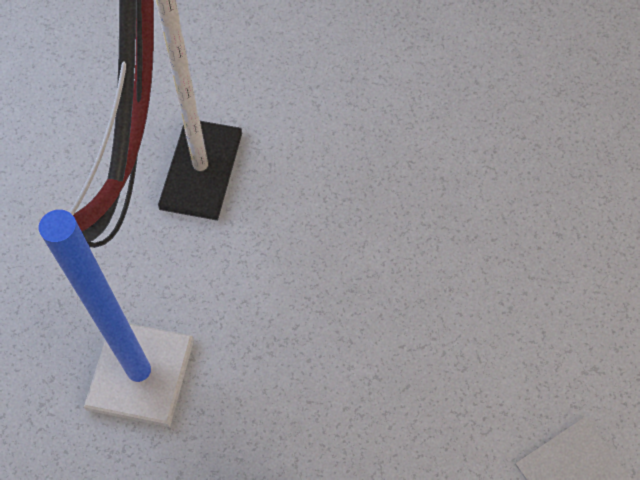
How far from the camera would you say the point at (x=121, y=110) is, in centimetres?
60.1 cm
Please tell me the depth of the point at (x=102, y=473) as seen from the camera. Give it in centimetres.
75.1 cm
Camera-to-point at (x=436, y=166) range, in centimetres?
89.3 cm
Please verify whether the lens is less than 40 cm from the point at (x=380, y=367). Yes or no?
No
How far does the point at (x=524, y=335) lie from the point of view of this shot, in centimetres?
81.3 cm
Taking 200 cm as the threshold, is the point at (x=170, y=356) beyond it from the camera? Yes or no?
No
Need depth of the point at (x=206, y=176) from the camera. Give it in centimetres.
86.7 cm
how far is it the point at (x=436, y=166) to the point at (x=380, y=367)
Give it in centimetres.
22.5 cm
